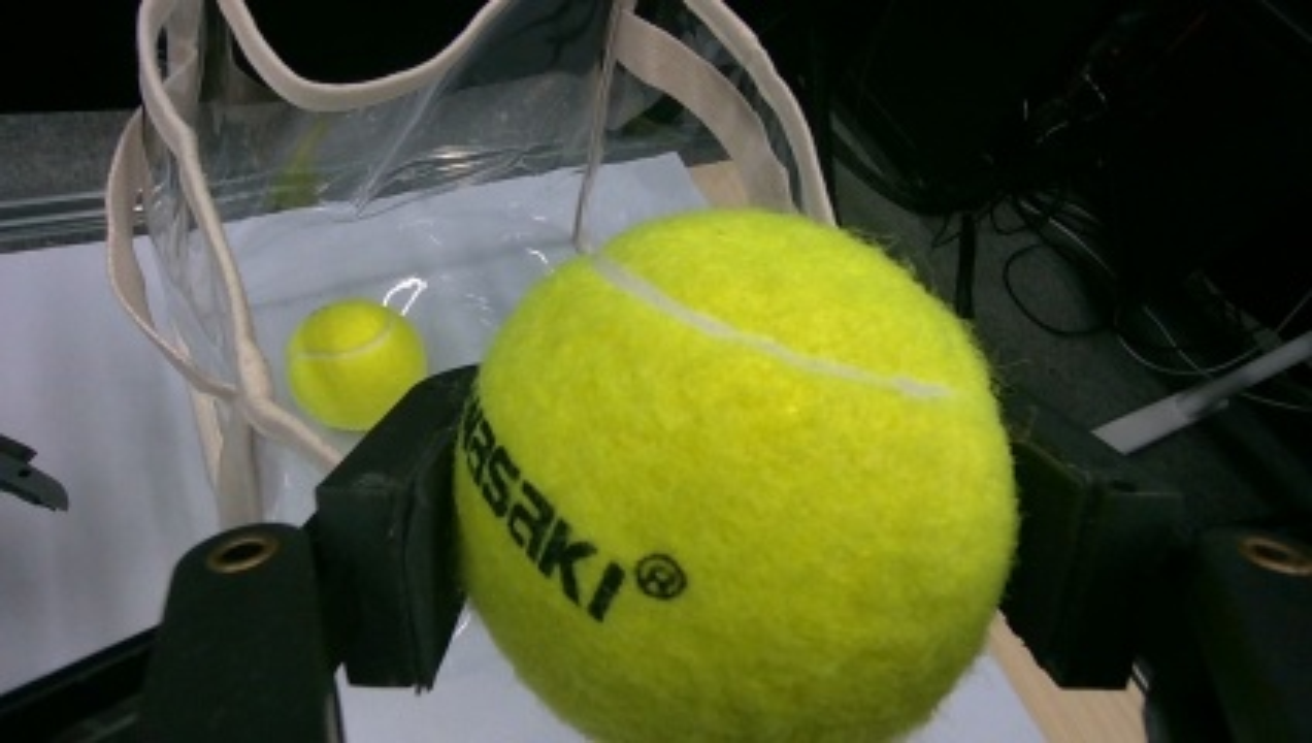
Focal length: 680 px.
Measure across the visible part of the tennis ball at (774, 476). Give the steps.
Physical span ≈ 5.8 cm
Edge pixels: (456, 476), (1010, 476)
Apparent span = 1010 - 456 = 554 px
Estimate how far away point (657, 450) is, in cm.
6.1
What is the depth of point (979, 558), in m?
0.062
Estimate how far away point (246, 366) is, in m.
0.145
